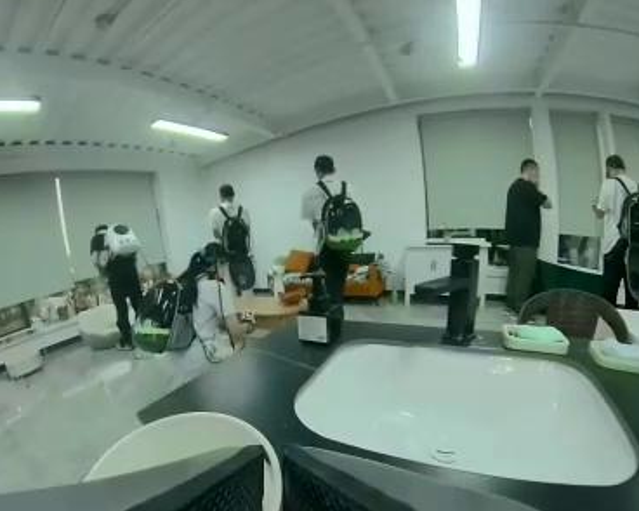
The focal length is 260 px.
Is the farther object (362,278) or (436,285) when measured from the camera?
(362,278)

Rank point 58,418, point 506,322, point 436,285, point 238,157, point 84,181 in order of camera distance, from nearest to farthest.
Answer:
point 436,285, point 58,418, point 506,322, point 84,181, point 238,157

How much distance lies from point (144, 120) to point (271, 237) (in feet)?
8.75

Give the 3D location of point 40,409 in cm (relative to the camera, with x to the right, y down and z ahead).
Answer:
(-223.7, 111.6, 113.7)

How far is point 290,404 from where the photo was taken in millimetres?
302

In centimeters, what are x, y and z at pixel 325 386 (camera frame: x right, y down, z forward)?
(1.4, 19.0, 35.4)

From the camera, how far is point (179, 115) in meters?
3.25

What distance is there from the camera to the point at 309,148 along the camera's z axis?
13.844 ft

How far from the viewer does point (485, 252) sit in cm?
300.8

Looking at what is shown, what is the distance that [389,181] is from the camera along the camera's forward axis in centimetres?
388.2

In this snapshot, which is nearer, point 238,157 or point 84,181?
point 84,181

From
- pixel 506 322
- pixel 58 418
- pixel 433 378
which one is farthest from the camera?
pixel 506 322

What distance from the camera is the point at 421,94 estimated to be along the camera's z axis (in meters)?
3.39

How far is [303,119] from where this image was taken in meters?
4.06

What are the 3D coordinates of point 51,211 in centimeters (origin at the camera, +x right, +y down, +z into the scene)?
(-373.5, -89.6, 268.0)

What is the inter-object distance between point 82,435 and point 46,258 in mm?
3047

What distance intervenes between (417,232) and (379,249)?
0.60m

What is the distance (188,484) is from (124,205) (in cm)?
499.8

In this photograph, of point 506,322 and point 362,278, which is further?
point 362,278

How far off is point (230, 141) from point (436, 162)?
3.38 metres

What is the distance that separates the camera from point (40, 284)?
2.45 meters

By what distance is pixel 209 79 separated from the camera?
265.1 centimetres

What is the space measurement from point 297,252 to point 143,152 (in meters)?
3.26
